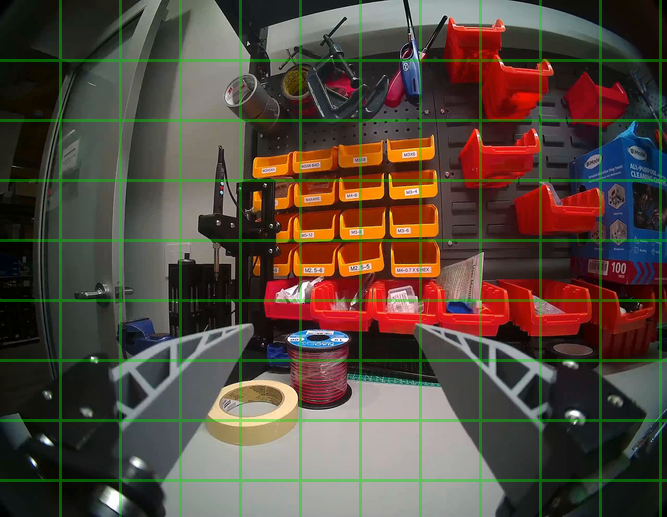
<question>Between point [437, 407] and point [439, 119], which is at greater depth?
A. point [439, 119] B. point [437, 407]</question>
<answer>A</answer>
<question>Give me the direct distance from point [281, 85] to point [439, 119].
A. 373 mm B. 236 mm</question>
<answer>A</answer>
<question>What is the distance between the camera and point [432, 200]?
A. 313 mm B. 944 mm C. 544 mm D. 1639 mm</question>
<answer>C</answer>
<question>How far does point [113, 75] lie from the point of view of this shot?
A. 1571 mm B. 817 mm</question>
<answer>B</answer>
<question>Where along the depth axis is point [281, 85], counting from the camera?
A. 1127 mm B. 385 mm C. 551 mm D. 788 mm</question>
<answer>C</answer>
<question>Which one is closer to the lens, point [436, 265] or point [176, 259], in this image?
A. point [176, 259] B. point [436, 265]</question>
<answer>B</answer>
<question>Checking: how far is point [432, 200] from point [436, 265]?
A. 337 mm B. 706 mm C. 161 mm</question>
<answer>C</answer>
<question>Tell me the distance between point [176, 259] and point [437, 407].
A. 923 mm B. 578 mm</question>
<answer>A</answer>
